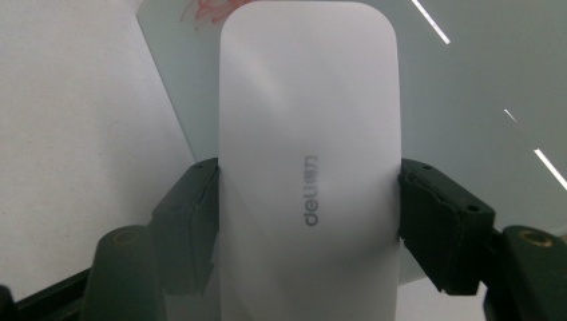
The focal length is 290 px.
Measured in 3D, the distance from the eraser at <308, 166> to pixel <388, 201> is 1 in.
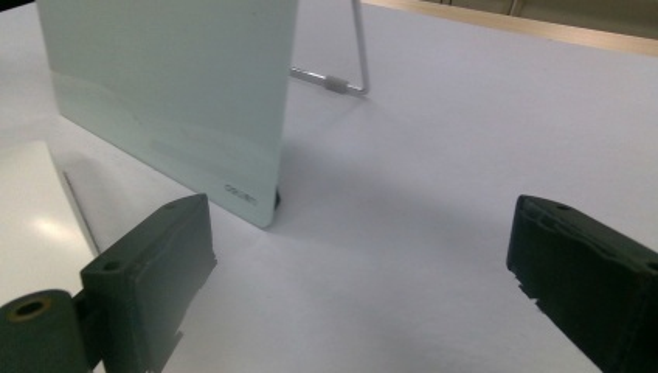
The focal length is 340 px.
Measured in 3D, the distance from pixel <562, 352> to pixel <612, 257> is 4 in.
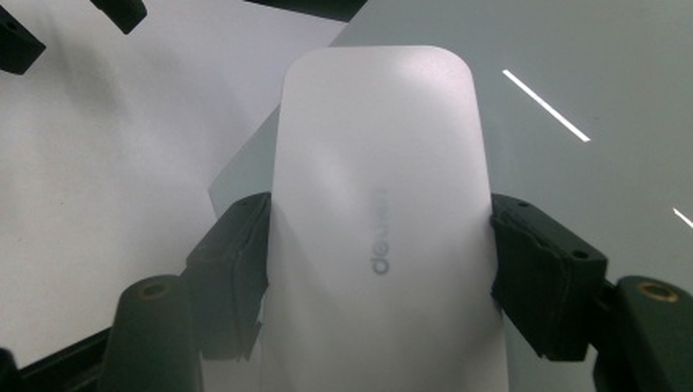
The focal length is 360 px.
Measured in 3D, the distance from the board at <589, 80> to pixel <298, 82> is 4 in.
